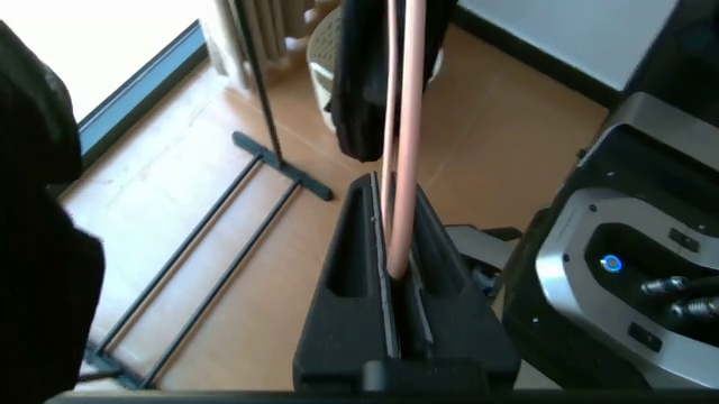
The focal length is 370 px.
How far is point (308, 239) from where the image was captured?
3.833ft

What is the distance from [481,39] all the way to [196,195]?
1.252m

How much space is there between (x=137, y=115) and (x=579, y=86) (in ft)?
5.335

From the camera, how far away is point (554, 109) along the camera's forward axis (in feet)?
4.576

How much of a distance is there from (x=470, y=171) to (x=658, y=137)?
36.20 inches

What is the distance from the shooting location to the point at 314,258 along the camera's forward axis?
1.152 meters

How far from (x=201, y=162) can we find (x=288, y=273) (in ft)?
1.576

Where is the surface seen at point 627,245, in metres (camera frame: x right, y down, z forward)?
(0.262, 0.043, 0.352)

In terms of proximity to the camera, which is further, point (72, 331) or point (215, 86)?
point (215, 86)

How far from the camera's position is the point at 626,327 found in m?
0.314

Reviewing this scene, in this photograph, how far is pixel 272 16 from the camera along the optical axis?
1.193m

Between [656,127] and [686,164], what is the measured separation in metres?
0.047

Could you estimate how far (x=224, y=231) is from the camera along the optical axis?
115.4 centimetres

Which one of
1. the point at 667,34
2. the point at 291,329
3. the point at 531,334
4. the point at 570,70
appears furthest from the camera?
the point at 570,70

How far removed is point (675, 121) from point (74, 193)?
57.45 inches

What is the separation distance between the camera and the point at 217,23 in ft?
3.561

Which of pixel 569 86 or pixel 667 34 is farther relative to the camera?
pixel 569 86

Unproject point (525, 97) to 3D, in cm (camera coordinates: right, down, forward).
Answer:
(64.8, -40.4, 140.7)

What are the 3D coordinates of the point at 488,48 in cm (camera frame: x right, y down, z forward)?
(53.2, -62.1, 148.2)

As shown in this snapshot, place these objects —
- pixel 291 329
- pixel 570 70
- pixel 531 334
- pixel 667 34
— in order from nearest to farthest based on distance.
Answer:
pixel 531 334 < pixel 667 34 < pixel 291 329 < pixel 570 70

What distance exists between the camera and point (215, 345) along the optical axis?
3.453 feet

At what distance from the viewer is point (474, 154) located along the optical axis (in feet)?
4.295

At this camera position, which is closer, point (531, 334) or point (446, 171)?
point (531, 334)
